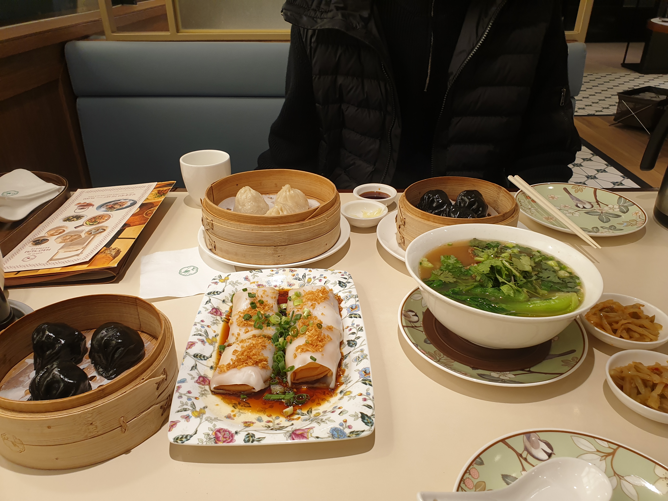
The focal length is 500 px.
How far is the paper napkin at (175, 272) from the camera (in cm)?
69.1
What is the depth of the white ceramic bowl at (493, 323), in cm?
54.3
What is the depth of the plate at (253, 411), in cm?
53.4
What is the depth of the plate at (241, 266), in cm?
75.7
